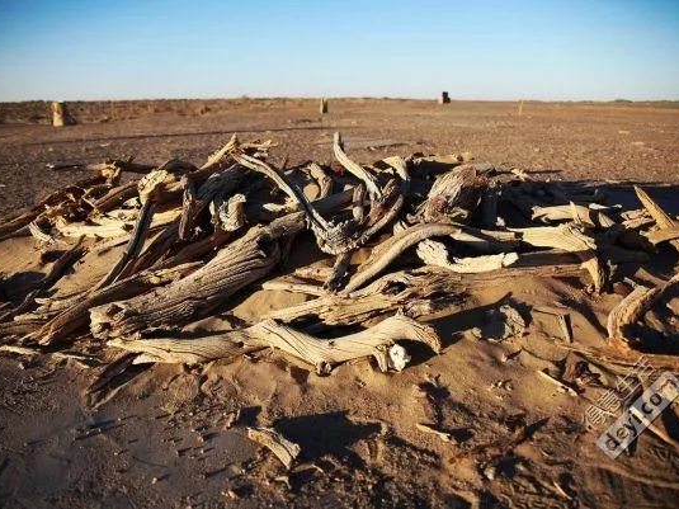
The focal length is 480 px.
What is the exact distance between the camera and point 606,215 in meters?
4.33

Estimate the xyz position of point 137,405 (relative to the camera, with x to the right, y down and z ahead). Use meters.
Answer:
(-1.25, 0.94, 2.98)

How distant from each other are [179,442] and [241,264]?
1.40 meters

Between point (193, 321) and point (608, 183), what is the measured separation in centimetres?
681

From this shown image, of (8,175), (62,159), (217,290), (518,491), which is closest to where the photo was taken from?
(518,491)

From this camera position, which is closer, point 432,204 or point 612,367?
point 612,367

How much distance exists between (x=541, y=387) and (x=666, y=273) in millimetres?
1755

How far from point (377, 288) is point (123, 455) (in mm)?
1830

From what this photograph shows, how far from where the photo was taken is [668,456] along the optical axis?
238cm

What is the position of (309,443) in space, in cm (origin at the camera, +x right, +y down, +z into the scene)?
(-17, 103, 262)

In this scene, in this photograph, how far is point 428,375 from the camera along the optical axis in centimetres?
298

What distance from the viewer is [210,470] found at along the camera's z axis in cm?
249

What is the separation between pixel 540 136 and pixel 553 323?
49.0 feet

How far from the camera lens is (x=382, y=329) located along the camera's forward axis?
3.07 meters

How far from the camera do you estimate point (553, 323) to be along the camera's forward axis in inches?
127

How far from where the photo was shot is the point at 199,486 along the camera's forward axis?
7.86 ft

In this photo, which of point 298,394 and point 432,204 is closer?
point 298,394

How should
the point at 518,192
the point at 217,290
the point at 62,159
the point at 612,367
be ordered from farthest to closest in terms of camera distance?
the point at 62,159 → the point at 518,192 → the point at 217,290 → the point at 612,367

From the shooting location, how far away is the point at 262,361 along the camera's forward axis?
10.6ft

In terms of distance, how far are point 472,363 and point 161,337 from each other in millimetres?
2125

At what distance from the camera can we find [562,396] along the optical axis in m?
2.78

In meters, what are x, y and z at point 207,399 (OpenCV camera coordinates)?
(-0.83, 0.90, 3.01)

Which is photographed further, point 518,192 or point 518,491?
point 518,192
